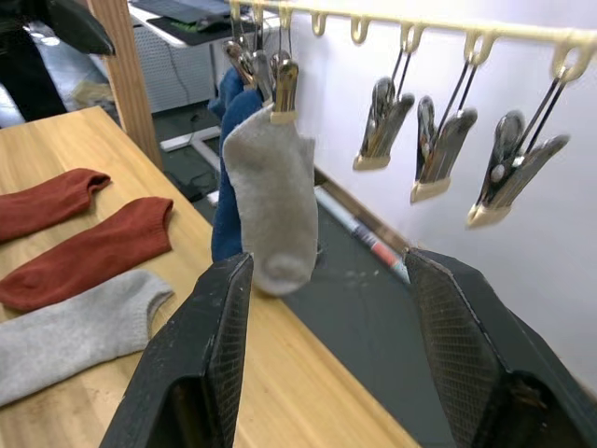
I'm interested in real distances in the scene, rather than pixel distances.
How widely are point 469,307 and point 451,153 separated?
158 mm

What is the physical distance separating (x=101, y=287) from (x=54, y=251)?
0.080 m

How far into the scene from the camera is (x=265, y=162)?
30.6cm

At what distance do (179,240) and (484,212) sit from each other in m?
0.332

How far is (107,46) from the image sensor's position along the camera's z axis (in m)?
0.241

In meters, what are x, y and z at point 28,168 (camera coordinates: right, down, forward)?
(-0.381, -0.075, 0.512)

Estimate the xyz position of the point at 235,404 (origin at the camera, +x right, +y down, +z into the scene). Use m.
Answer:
(-0.013, 0.038, 0.075)

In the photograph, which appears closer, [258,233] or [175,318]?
[175,318]

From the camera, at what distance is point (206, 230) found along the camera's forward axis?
1.456 feet

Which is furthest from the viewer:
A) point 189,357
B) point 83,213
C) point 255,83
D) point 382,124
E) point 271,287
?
point 83,213

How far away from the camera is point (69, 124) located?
0.602m

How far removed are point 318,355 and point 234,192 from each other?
169 millimetres

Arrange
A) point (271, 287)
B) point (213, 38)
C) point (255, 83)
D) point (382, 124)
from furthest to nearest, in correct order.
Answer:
point (213, 38)
point (271, 287)
point (255, 83)
point (382, 124)

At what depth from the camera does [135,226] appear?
427mm

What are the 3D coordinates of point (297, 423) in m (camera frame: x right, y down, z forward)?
(0.000, 0.164, 0.295)

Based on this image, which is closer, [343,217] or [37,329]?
[37,329]

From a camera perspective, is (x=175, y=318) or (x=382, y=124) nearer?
(x=175, y=318)

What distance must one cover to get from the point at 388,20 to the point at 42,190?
1.544 feet

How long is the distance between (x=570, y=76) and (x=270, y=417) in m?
0.298

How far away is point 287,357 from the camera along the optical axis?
335 millimetres

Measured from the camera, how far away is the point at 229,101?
0.322 meters

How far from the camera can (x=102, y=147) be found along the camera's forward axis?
0.558 meters

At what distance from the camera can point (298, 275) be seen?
1.262 ft
